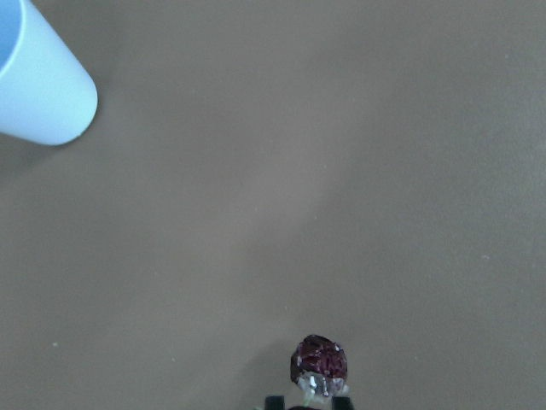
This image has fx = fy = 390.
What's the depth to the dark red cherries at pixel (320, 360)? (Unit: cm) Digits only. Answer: 18.4
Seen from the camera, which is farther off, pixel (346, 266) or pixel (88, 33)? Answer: pixel (88, 33)
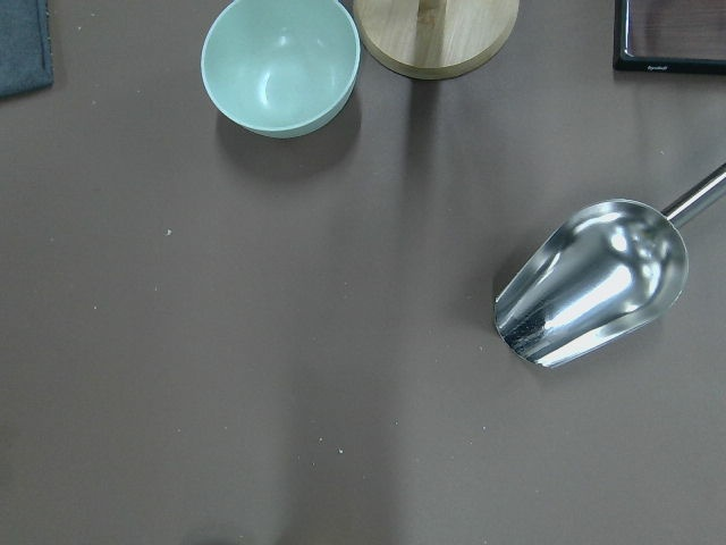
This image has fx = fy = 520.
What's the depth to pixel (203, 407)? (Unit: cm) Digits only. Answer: 45.2
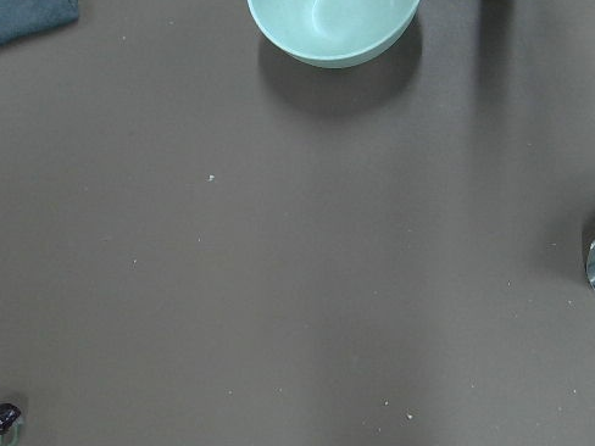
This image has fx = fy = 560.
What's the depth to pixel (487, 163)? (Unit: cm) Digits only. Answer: 42.4
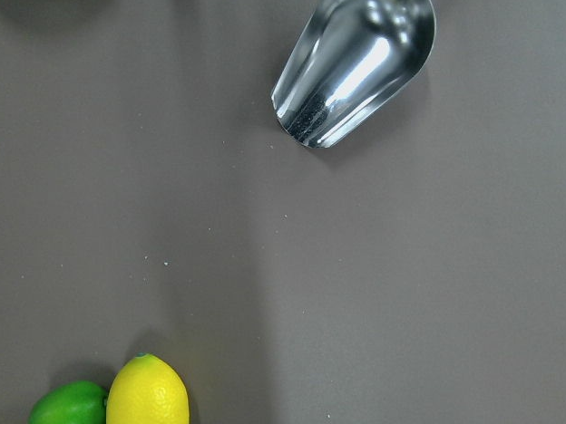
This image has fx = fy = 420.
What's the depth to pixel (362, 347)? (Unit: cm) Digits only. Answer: 36.8
